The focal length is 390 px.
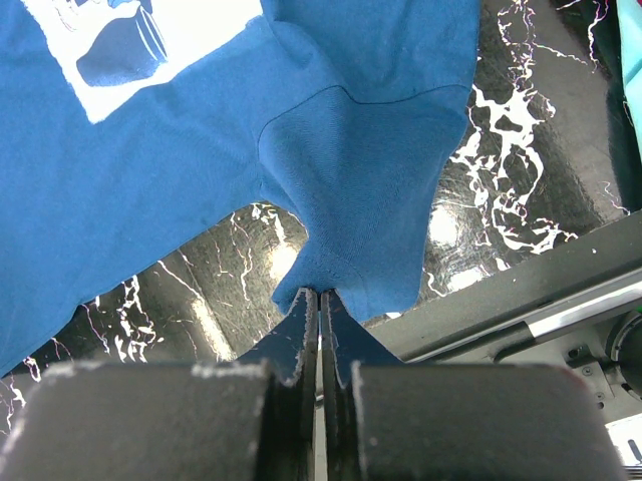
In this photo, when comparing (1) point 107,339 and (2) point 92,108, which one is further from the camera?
(1) point 107,339

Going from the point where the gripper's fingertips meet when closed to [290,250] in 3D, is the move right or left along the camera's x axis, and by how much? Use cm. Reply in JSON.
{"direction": "left", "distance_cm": 2.5}

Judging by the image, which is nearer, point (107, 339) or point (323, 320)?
point (323, 320)

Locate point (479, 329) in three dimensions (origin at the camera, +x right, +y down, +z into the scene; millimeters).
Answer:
(119, 65, 300)

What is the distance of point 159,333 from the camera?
1.132ft

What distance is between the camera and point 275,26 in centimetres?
26.6

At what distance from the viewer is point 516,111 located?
25.9cm

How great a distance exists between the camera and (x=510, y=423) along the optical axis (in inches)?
1.21

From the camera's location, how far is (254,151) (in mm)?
294

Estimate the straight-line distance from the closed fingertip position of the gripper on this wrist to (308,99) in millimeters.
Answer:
155

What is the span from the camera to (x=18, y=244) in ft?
1.19

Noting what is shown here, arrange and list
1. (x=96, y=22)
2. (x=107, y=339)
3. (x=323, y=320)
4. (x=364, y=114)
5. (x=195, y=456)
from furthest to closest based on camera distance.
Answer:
(x=107, y=339) → (x=96, y=22) → (x=364, y=114) → (x=323, y=320) → (x=195, y=456)

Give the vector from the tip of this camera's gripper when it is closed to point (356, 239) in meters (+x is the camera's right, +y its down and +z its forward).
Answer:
(0.015, -0.021, 0.017)

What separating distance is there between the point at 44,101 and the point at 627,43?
1.420 ft

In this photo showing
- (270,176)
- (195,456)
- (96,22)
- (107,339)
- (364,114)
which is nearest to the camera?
(195,456)

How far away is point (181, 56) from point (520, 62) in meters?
0.24

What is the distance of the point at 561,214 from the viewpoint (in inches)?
10.30

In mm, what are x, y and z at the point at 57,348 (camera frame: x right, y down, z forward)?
(-257, 100, 373)

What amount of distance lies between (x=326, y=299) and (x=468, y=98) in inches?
8.03

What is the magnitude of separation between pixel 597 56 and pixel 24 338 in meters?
0.52

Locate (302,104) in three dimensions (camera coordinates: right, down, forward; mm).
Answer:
(-15, -90, 252)

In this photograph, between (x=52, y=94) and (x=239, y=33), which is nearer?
(x=239, y=33)

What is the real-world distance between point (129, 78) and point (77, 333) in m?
0.24

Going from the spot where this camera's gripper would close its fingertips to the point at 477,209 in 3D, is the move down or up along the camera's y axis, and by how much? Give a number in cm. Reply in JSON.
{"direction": "up", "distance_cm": 4.4}

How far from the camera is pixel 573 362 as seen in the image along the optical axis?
265 millimetres

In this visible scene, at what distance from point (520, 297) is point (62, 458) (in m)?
0.31

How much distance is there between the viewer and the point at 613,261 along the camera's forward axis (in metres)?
0.27
